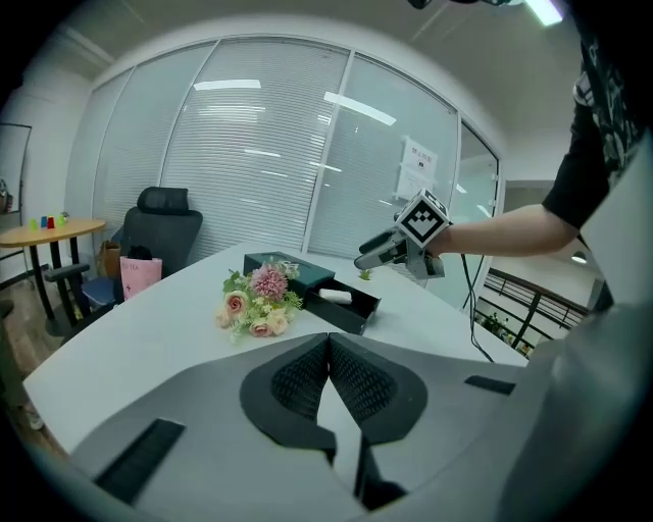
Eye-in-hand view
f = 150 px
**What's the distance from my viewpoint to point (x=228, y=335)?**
22.0 cm.

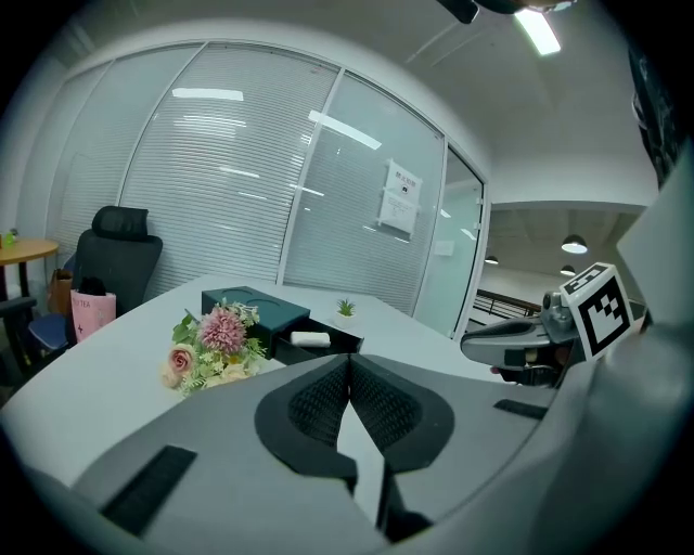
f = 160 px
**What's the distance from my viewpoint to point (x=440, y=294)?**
163.0 cm.

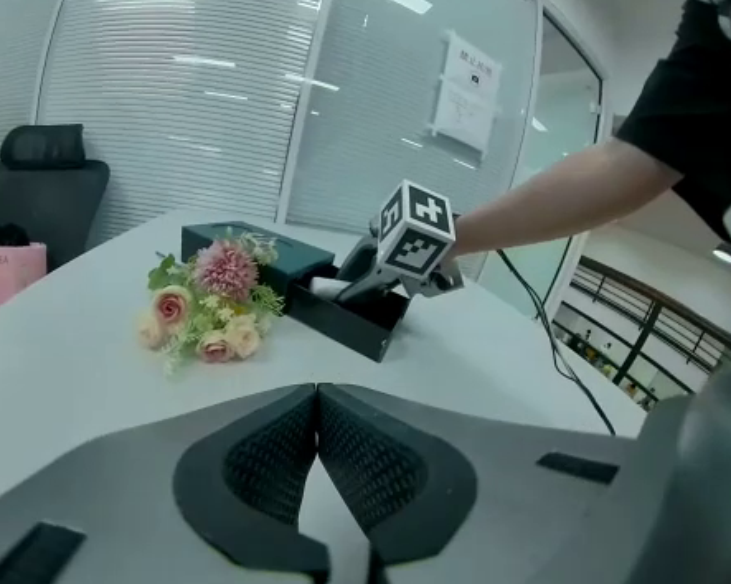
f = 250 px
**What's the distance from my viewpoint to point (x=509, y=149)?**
114.0 cm.

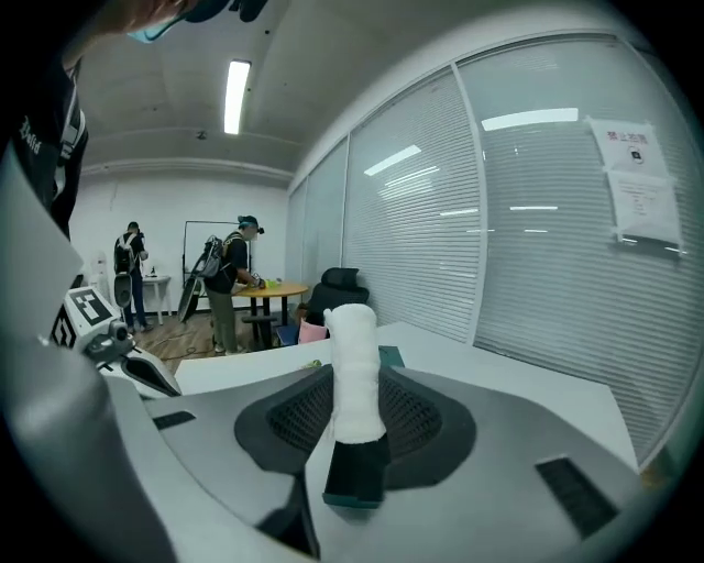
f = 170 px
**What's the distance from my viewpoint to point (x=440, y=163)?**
71.3 cm.

